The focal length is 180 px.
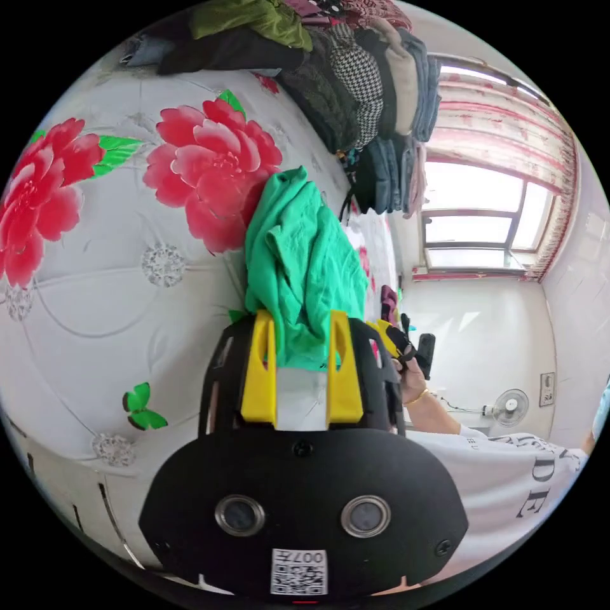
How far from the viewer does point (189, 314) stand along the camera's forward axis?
11.1 centimetres

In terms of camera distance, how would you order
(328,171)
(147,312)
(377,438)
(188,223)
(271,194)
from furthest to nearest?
(328,171), (271,194), (188,223), (147,312), (377,438)

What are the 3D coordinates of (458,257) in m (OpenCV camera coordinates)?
(2.072, -0.710, 1.851)

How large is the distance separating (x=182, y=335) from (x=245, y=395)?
0.074m

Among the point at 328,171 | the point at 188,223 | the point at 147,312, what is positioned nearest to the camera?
the point at 147,312

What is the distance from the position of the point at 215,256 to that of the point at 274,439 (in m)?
0.133

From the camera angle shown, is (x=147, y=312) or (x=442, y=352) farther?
(x=442, y=352)

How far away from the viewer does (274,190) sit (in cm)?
15.5

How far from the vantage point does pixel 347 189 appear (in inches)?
17.96

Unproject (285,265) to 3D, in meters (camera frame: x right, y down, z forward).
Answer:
(-0.016, -0.034, 0.132)

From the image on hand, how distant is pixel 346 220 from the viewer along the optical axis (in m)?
0.421

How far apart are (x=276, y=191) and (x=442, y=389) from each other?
98.63 inches

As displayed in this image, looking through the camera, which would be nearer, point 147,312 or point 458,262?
point 147,312

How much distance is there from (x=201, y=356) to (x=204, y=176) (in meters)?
0.147

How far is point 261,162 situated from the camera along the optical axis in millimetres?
163

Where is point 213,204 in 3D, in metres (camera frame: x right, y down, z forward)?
(-0.079, -0.088, 0.123)

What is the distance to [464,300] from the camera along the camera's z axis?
1801 mm

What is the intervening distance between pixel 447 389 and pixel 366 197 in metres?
2.303

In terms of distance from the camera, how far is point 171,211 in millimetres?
94

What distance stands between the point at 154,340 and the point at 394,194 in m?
0.689

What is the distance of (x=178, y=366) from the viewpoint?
0.327 feet

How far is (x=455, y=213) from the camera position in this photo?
1.559 m
